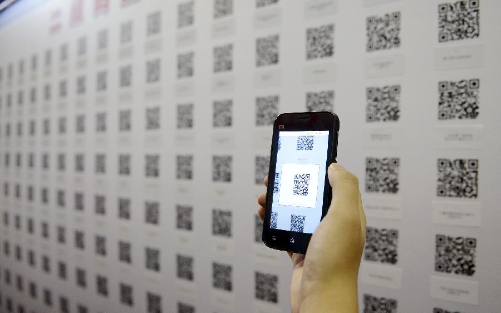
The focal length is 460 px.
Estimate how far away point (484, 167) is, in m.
0.477
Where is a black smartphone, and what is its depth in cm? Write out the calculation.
Location: (298, 177)
Opposite edges: (285, 250), (312, 112)
Size in the image = sqrt((312 - 285)**2 + (250 - 112)**2) = 141 px
Actual size ~ 12.2 cm
Depth = focal length * actual size / size in the image = 460 * 12.2 / 141 = 39.8 cm
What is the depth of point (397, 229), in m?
0.527
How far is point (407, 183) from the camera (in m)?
0.521
